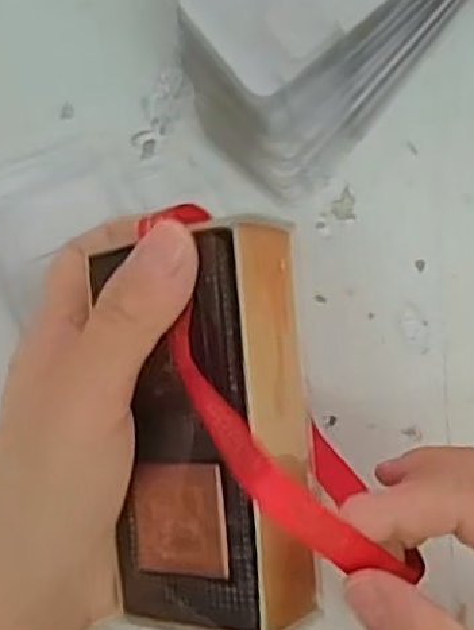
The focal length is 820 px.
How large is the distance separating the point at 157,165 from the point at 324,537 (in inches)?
7.85

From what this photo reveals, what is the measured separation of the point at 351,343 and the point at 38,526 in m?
0.181

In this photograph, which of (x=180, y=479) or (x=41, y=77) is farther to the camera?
(x=41, y=77)

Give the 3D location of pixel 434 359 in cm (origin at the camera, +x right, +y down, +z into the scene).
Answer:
(8.4, 2.0, 35.8)

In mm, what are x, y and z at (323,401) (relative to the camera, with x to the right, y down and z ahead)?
(36, 37, 348)

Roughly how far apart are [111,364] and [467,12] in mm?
274

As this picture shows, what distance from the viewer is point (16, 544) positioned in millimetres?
213

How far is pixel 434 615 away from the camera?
0.693 feet

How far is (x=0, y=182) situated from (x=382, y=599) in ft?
0.771

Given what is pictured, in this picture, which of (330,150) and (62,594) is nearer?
(62,594)

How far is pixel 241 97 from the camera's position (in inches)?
13.45

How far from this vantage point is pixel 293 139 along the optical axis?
14.03 inches

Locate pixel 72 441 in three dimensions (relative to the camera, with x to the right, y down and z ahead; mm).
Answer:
(-44, 34, 214)

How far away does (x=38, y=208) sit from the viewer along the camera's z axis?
35.0 centimetres

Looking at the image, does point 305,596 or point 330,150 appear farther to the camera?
point 330,150

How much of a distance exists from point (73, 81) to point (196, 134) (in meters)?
0.059

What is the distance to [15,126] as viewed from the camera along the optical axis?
363 mm

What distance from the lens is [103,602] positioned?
0.241 metres

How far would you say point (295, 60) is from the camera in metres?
0.339

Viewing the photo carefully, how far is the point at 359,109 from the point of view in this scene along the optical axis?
37.4 cm

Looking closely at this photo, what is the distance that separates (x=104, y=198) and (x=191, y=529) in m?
0.173
